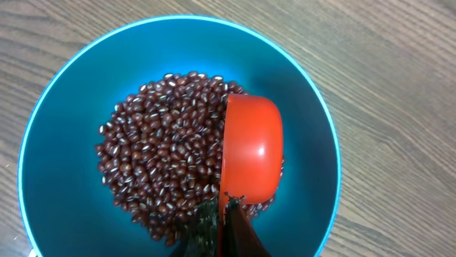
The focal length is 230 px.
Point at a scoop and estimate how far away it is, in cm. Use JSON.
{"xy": [254, 134], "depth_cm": 10.7}
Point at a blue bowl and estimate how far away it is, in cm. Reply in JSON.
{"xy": [76, 225], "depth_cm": 13.4}
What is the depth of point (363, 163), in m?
0.235
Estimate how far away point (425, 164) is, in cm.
24.1
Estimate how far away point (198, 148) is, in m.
0.167
